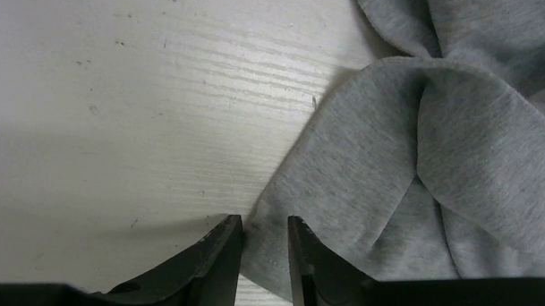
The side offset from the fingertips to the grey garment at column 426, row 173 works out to 7.7 cm to the right.
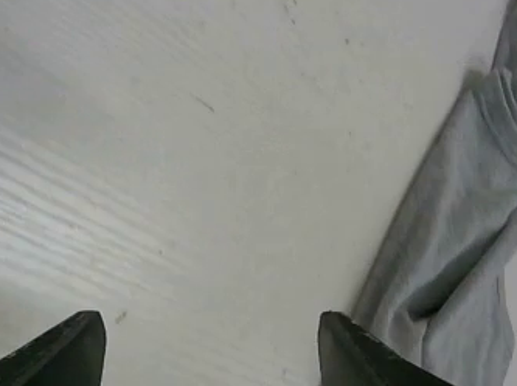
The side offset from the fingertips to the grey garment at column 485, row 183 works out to 16.8 cm to the right.
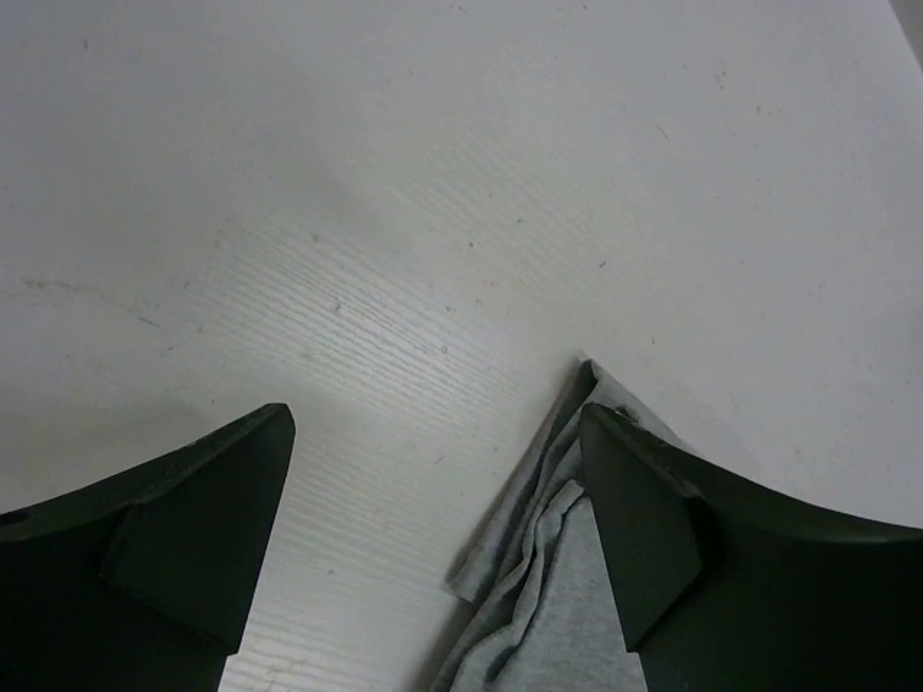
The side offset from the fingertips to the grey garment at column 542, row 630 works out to 4.4 cm to the right.
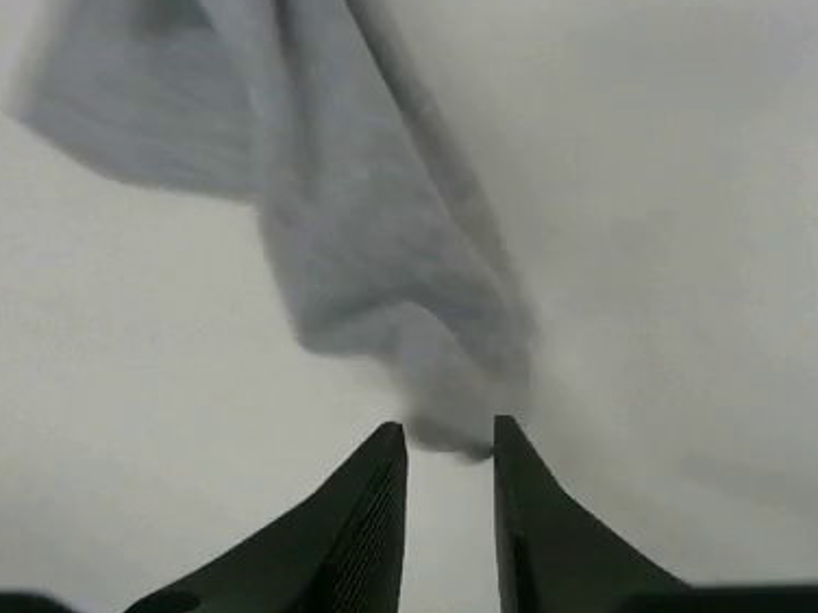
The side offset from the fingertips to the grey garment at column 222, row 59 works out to 7.7 cm to the left.
